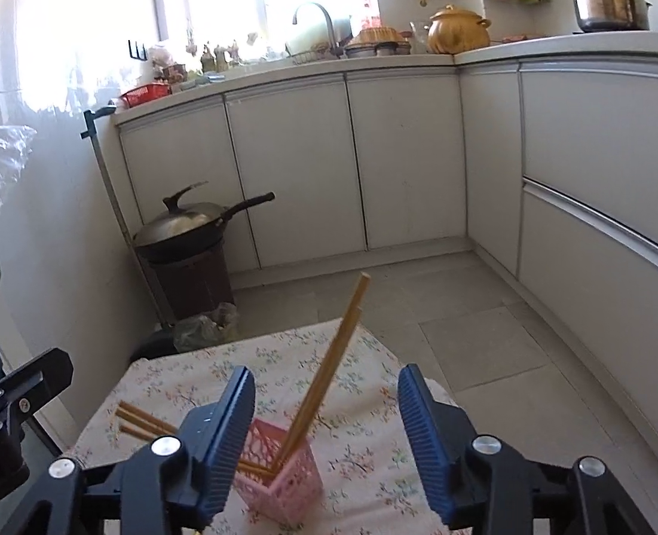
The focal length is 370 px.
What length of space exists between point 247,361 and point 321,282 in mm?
800

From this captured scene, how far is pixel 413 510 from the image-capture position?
324mm

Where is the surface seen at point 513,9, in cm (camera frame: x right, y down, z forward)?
(80.3, -113.9, 116.4)

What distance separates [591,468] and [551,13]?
1.74 m

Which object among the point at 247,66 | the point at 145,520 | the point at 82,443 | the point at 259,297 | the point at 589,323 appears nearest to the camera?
the point at 145,520

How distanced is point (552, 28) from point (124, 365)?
6.663 feet

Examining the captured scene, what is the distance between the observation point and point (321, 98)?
3.668 ft

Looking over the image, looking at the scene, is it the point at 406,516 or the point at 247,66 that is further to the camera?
the point at 247,66

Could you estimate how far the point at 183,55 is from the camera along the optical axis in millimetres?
1479

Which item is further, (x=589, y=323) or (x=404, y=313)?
(x=404, y=313)

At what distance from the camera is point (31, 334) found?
572 mm

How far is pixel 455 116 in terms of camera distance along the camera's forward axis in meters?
1.17

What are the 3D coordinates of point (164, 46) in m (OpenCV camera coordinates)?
(-0.788, -1.080, 1.416)

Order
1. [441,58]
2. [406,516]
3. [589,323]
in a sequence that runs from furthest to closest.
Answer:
[441,58] → [589,323] → [406,516]

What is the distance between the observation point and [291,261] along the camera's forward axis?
136.6 centimetres

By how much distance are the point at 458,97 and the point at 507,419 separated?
1.03m

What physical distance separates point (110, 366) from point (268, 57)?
1.49 m

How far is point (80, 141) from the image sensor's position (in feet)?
2.78

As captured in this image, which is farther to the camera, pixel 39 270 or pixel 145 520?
pixel 39 270

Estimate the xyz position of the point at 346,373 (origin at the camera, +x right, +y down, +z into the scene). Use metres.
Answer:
(0.026, 0.159, 0.534)

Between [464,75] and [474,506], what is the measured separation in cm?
129.4

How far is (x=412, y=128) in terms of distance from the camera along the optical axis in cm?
118.3

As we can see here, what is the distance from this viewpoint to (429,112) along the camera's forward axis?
3.811ft
